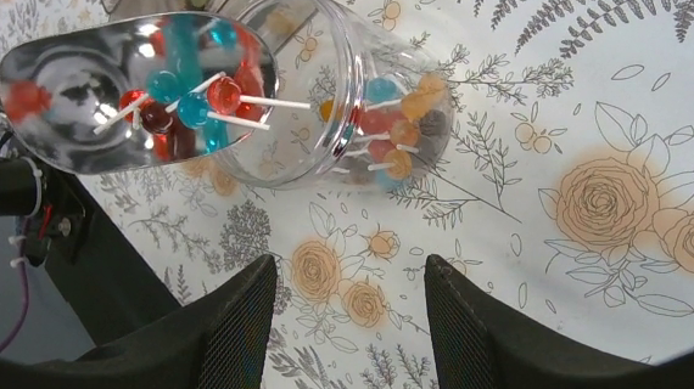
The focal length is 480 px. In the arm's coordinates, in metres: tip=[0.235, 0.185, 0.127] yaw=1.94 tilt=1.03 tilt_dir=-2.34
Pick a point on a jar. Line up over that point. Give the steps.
Jar: at (373, 130)
Spot straight below the gripper: (482, 245)
Error right in the image ≈ -0.050 m
Error up in the image ≈ 0.060 m
Image right, in the arm's axes = (cos(yaw), sin(yaw)) = (cos(1.94), sin(1.94)) = (-0.361, 0.933)
Image up, in the arm's axes = (-sin(yaw), cos(yaw)) = (-0.933, -0.361)
Move = error right · image right + error up · image up = -0.050 · (-0.361, 0.933) + 0.060 · (-0.933, -0.361) = (-0.038, -0.068) m
Goal = tip + move = (0.235, 0.185) + (-0.038, -0.068) = (0.197, 0.117) m
Distance to move = √((-0.038)² + (-0.068)²) = 0.078 m
Lined up already (within 0.02 m)? 0.078 ≥ 0.02, so no
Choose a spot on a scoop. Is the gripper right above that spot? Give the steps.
Scoop: at (62, 83)
Spot straight below the gripper: (482, 245)
Error right in the image ≈ -0.123 m
Error up in the image ≈ 0.069 m
Image right, in the arm's axes = (cos(yaw), sin(yaw)) = (cos(1.94), sin(1.94)) = (-0.361, 0.933)
Image up, in the arm's axes = (-sin(yaw), cos(yaw)) = (-0.933, -0.361)
Move = error right · image right + error up · image up = -0.123 · (-0.361, 0.933) + 0.069 · (-0.933, -0.361) = (-0.020, -0.140) m
Goal = tip + move = (0.235, 0.185) + (-0.020, -0.140) = (0.215, 0.045) m
Distance to move = √((-0.020)² + (-0.140)²) = 0.141 m
Lined up (within 0.02 m)? 0.141 ≥ 0.02, so no
